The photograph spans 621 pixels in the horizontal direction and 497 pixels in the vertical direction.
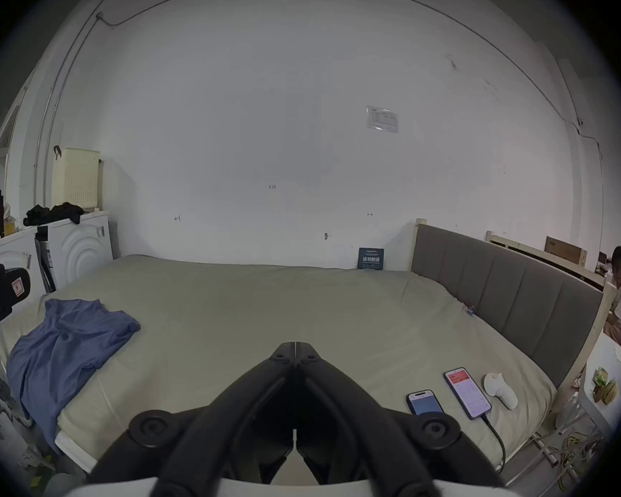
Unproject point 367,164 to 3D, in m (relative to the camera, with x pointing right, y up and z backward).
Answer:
(0.356, 0.519, -1.171)

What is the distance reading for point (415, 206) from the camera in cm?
124.8

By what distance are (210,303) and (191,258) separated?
690 millimetres

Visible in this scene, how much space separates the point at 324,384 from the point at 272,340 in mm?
520

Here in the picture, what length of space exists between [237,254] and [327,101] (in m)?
1.125

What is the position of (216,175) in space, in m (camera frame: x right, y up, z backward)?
(-0.572, 0.456, -1.116)

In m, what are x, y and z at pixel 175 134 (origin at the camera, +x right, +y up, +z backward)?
(-0.882, 0.769, -1.022)

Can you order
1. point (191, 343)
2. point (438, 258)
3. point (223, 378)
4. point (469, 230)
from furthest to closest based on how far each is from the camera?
1. point (469, 230)
2. point (438, 258)
3. point (191, 343)
4. point (223, 378)

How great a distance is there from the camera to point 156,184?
3.557 feet

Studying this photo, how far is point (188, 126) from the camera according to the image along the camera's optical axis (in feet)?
3.348

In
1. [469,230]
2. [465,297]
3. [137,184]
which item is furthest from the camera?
[469,230]

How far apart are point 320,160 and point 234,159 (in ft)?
1.696

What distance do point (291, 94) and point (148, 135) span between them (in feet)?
3.378

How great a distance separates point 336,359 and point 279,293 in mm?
408

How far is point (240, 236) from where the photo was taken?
120.7 cm

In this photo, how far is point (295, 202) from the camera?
46.97 inches

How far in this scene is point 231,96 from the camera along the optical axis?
1005 millimetres

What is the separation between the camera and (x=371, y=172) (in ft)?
3.886

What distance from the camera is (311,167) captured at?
1156 millimetres

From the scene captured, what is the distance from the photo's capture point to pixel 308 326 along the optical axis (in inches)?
24.21

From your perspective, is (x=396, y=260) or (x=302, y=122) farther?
(x=396, y=260)

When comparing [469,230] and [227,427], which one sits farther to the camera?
[469,230]

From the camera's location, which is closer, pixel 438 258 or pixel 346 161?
pixel 438 258
